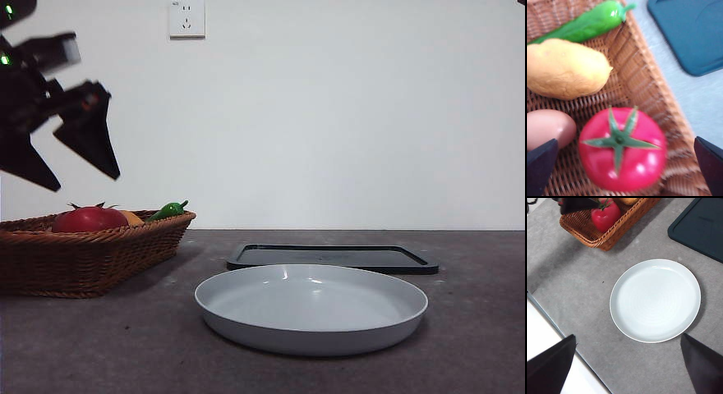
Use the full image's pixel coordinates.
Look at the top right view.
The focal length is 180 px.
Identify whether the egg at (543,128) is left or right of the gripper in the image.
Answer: left
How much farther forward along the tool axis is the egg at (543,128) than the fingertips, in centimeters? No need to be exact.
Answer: 5 centimeters
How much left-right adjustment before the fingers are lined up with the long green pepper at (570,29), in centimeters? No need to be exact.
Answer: left 7 centimeters
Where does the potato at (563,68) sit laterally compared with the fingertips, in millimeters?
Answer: left 65 millimeters
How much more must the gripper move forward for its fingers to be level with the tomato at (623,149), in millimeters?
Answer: 25 millimeters
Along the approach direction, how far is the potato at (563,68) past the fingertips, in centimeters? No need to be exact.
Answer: 8 centimeters
